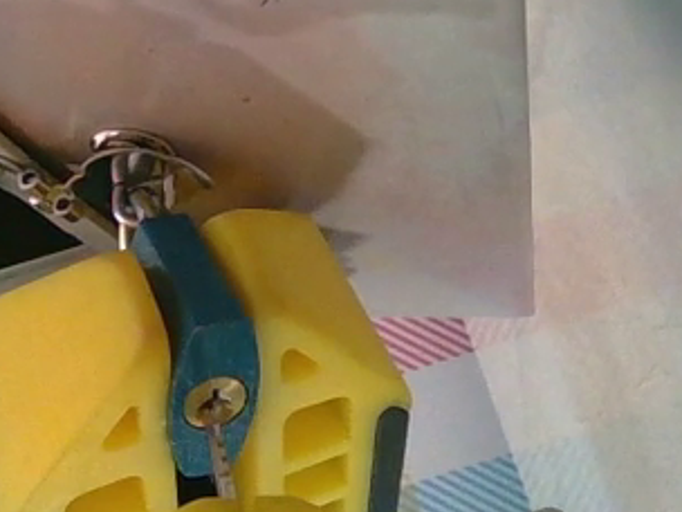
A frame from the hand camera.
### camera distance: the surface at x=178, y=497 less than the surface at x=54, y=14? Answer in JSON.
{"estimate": false}

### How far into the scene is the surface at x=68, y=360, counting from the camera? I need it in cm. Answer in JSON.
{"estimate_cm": 10.2}

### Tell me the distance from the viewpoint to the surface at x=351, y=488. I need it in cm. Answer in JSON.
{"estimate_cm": 13.2}

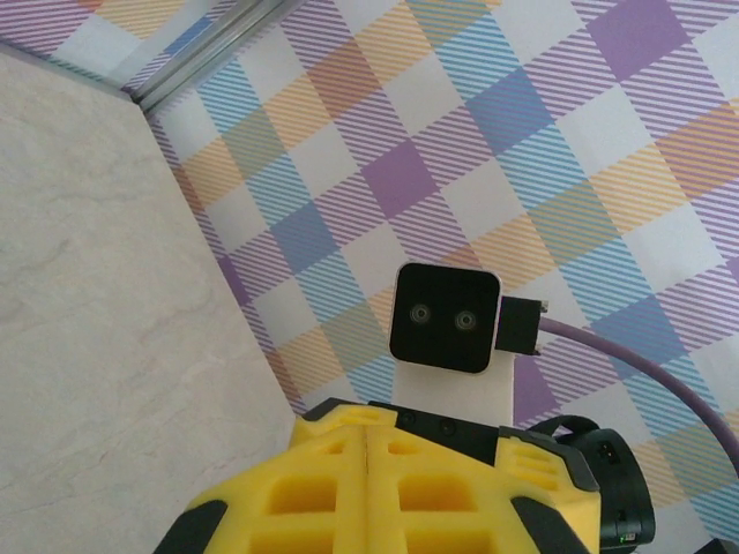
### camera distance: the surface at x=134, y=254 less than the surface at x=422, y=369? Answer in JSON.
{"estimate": false}

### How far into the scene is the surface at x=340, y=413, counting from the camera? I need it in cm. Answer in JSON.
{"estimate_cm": 14.8}

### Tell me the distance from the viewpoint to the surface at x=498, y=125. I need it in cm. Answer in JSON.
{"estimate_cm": 62.5}

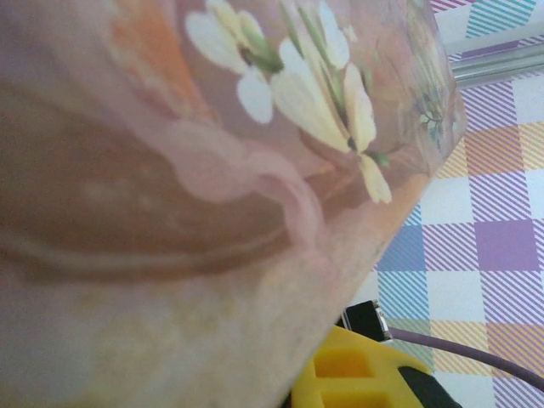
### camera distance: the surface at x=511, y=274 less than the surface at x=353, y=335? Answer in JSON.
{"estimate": false}

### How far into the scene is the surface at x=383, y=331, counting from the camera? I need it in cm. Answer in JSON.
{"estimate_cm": 19.4}

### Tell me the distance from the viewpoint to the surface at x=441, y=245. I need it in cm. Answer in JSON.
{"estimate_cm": 63.1}

